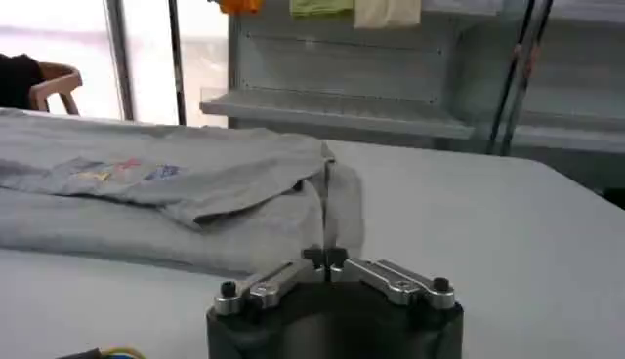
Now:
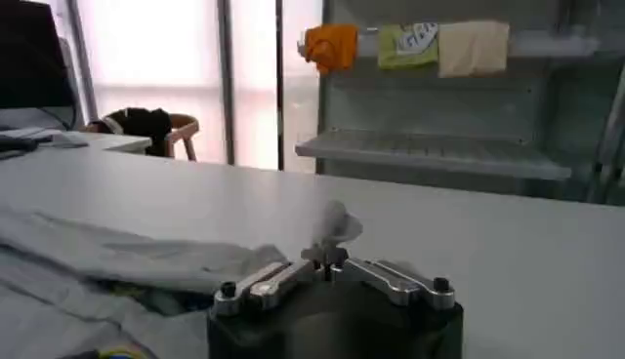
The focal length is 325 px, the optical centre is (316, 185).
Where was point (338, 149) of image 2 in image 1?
[248, 106]
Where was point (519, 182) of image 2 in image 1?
[428, 143]
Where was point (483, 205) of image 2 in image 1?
[395, 160]
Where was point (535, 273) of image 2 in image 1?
[447, 231]
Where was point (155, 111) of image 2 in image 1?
[18, 57]
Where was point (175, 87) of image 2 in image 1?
[43, 26]
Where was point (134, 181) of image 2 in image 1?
out of view
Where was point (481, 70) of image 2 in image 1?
[397, 23]
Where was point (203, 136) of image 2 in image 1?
[88, 88]
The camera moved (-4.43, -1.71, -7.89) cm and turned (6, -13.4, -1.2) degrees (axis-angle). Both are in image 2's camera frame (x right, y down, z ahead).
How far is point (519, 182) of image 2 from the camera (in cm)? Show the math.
Match in image 1: (428, 143)
Lens distortion: small
With the camera's turn undone = (428, 143) rotated by (-6, 13.4, 1.2) degrees = (522, 178)
Shift in y = 178 - 182 = -4 px, too small to triangulate
Estimated depth: about 133.1 cm
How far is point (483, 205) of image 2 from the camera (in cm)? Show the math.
Match in image 1: (395, 160)
Lens distortion: small
With the camera's turn undone = (395, 160) rotated by (-6, 13.4, 1.2) degrees = (482, 196)
Shift in y = 196 - 205 = -9 px, too small to triangulate
Estimated depth: about 51.8 cm
